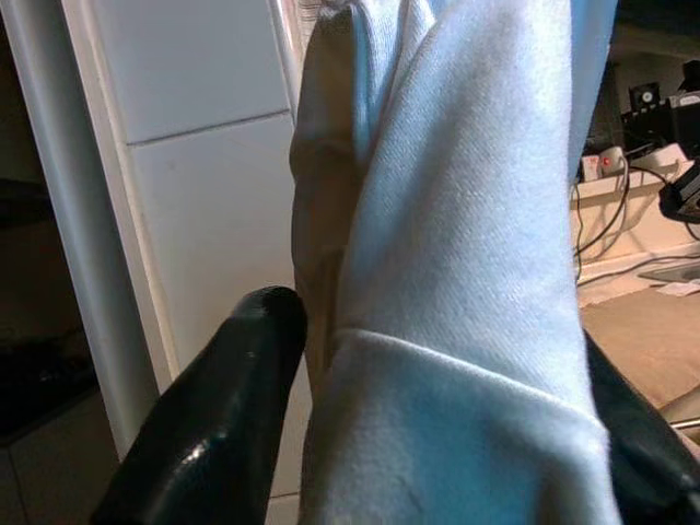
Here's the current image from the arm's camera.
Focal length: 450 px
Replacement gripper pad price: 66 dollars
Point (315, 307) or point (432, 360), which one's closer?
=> Point (432, 360).
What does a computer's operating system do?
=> It manages the computer's hardware and lets other programs run on it.
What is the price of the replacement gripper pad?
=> 66 dollars
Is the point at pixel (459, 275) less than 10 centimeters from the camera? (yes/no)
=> Yes.
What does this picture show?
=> It shows a close-up of folded light blue fabric between the black fingers of a gripper, in an indoor space.
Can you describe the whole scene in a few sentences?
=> A piece of light blue fabric hangs in the middle of the view, with glossy black gripper fingers on either side of it. Behind it on the left is a pale tiled surface beside a grey vertical strip. On the right, cables and dark equipment can be seen in the background.
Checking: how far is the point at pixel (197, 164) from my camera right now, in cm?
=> 34.9 centimeters.
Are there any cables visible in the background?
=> Yes, there are cables on the right side of the background.
